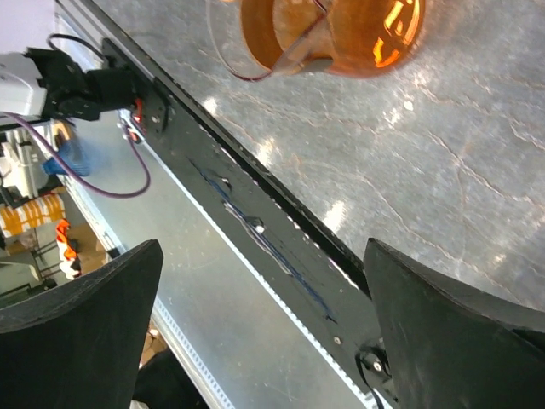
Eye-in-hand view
Query: Check which of the spot at pixel column 47, row 387 and the spot at pixel column 151, row 289 is farther from the camera.
Result: the spot at pixel column 151, row 289
Query: the depth at the spot at pixel column 499, row 79?
Result: 23.8 centimeters
Query: Which object, the spot at pixel column 519, row 77 or the spot at pixel column 39, row 263, has more distance to the camera?
Result: the spot at pixel column 39, row 263
